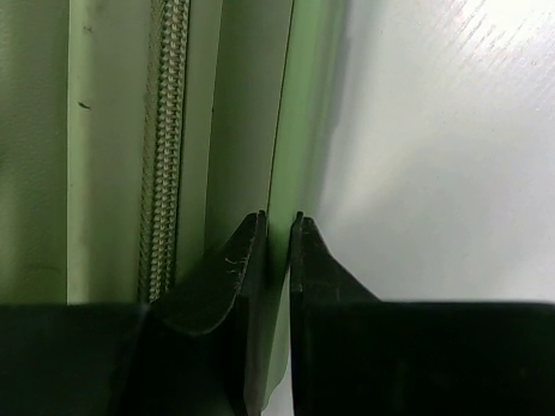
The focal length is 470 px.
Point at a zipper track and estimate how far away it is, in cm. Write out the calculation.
Location: (164, 198)
Edges: (148, 89), (184, 91)
Size in pixels = sqrt((184 - 148)^2 + (91 - 89)^2) = 36 px
Real size ≈ 1.2 cm
Distance = focal length * real size / size in pixels = 470 * 1.2 / 36 = 15.7 cm
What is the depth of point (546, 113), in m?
0.183
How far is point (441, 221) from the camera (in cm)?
20.4
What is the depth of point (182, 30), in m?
0.163
